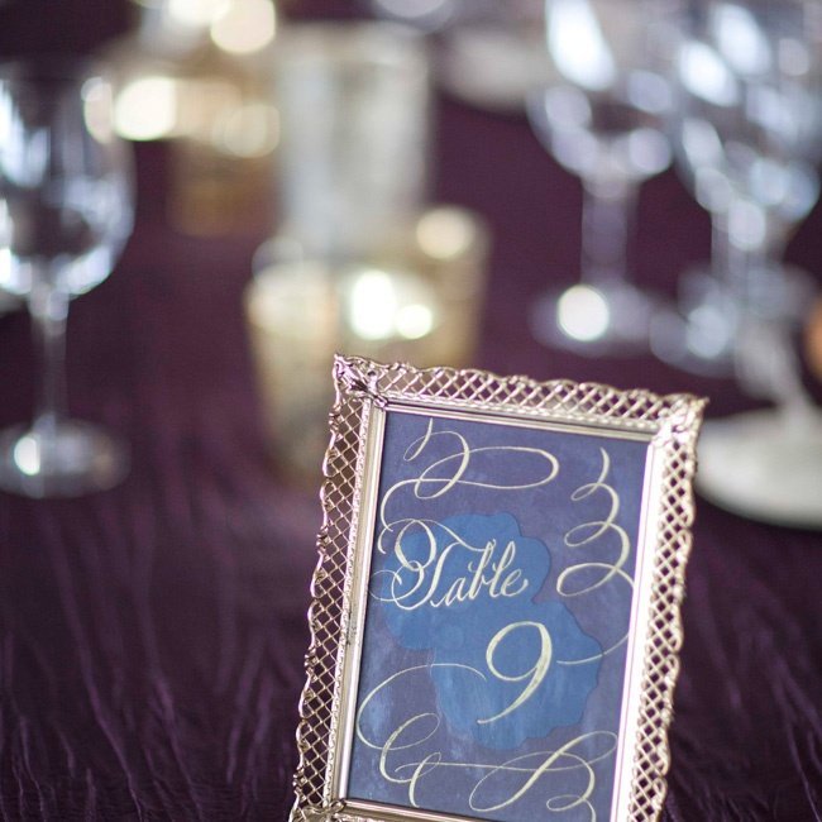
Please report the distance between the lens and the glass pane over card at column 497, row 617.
2.6 ft

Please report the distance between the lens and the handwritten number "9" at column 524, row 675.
2.6 ft

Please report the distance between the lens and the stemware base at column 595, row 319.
4.2 ft

